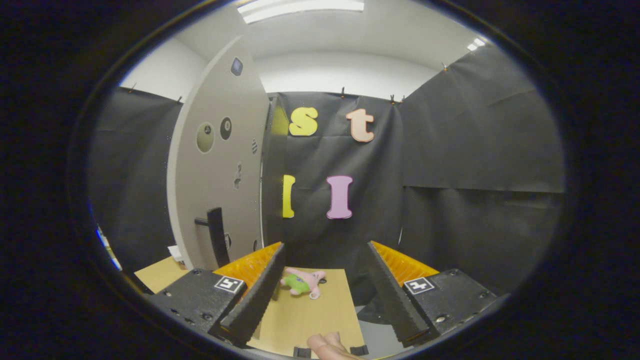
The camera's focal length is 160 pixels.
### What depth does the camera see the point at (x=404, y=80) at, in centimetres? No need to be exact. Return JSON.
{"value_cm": 103}

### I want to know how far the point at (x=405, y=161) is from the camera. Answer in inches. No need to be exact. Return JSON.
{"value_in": 40}

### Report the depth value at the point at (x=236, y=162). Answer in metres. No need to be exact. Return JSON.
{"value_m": 0.33}

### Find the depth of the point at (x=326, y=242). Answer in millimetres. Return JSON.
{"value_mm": 1045}

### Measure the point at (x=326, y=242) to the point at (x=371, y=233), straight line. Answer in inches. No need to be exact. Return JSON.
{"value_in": 12}

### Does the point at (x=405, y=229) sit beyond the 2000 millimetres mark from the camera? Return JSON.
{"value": false}

